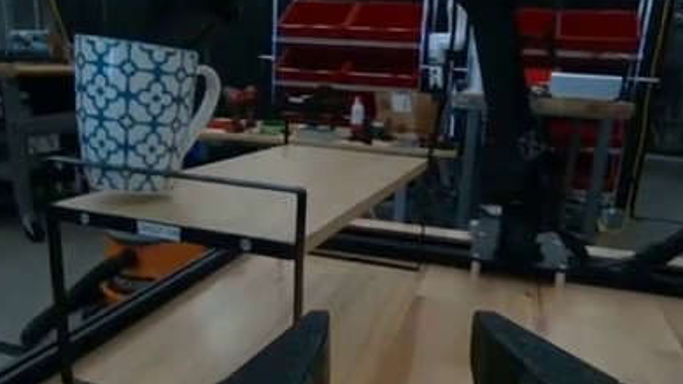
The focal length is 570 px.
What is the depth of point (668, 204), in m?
3.688
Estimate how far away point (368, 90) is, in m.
3.067
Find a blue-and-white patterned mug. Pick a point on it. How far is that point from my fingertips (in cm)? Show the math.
Where the fingertips would meet: pixel (412, 344), depth: about 11.0 cm
Blue-and-white patterned mug: pixel (135, 78), depth: about 37.6 cm
Forward = object depth - fingertip depth = 37.6 - 11.0 = 26.6 cm
Right of the fingertips: about -15.9 cm
Down from the fingertips: about -13.0 cm
Distance = sqrt(forward^2 + right^2 + down^2) = sqrt(26.6^2 + (-15.9)^2 + (-13.0)^2) = 33.6 cm
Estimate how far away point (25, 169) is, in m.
3.261
